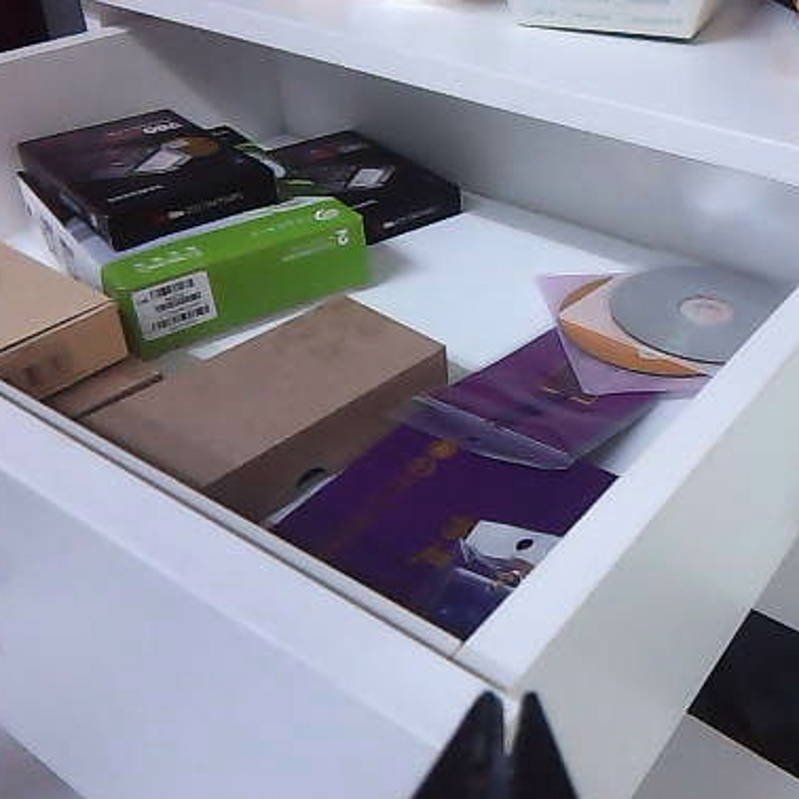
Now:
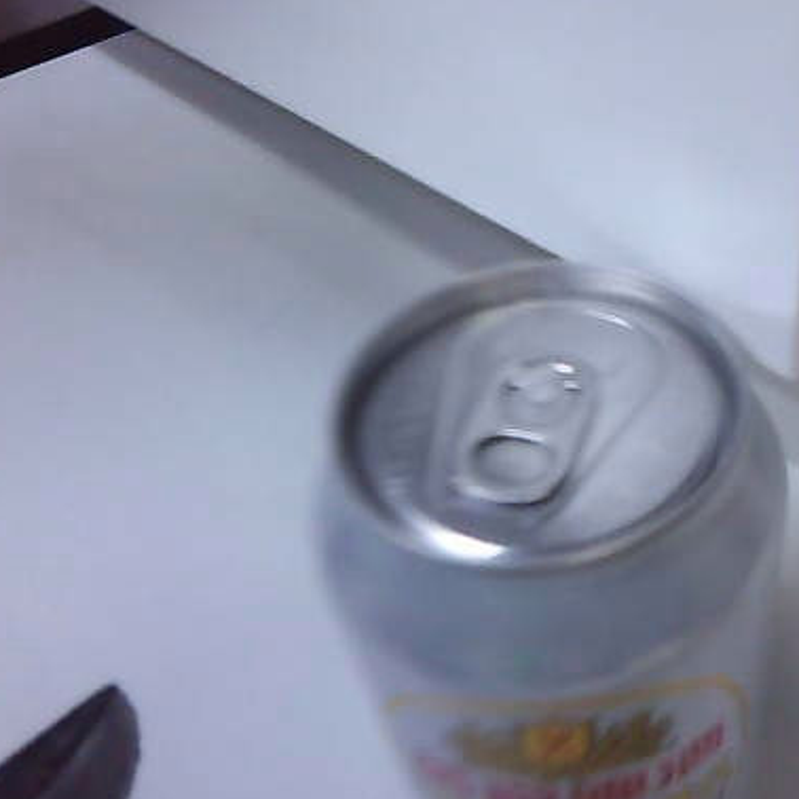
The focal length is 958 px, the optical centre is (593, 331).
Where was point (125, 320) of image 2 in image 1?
out of view
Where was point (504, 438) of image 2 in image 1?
out of view
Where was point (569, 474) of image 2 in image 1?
out of view
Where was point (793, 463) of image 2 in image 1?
out of view
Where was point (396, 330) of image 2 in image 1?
out of view
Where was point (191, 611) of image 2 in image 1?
out of view
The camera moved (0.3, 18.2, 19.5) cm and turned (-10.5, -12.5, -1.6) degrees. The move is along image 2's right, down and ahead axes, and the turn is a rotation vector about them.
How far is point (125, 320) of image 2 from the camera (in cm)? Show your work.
In image 1: out of view, so can't triangulate
Estimated depth ≈ 32.8 cm
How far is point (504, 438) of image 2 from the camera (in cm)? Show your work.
In image 1: out of view, so can't triangulate
Estimated depth ≈ 11.9 cm
